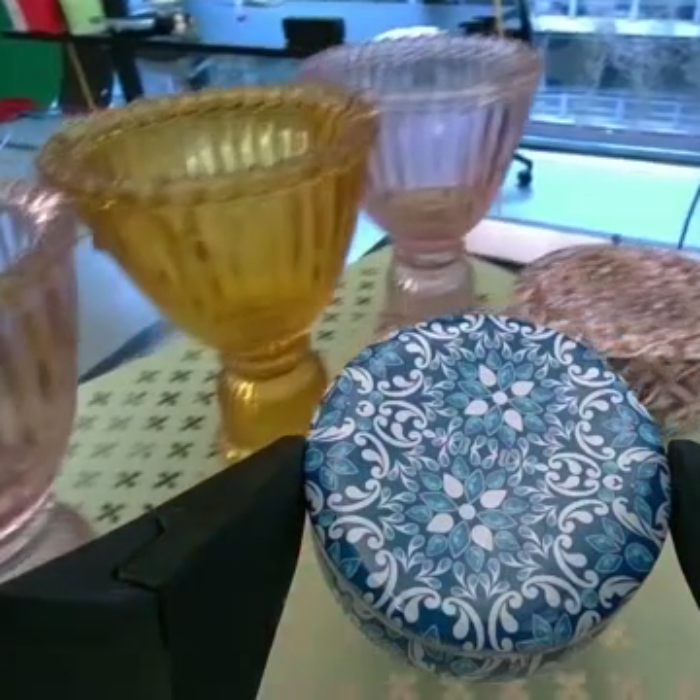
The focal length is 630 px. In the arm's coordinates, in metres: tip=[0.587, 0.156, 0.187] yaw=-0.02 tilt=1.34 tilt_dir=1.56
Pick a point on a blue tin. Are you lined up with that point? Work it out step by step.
Blue tin: pixel (483, 485)
Where the gripper would land if it went straight down: (483, 466)
Gap right in the picture: about -0.002 m
Gap up in the picture: about -0.010 m
Picture right, in the arm's axes = (cos(yaw), sin(yaw)) = (cos(-0.02), sin(-0.02)) = (1.000, -0.020)
Picture up, in the arm's axes = (-sin(yaw), cos(yaw)) = (0.020, 1.000)
Move = gap right * picture right + gap up * picture up = -0.002 * (1.000, -0.020) + (-0.010) * (0.020, 1.000) = (-0.002, -0.010) m
Target = tip + move = (0.587, 0.156) + (-0.002, -0.010) = (0.585, 0.146) m
Length of the move = sqrt((-0.002)^2 + (-0.010)^2) = 0.010 m
Lined up (within 0.02 m)? 0.010 < 0.02, so yes
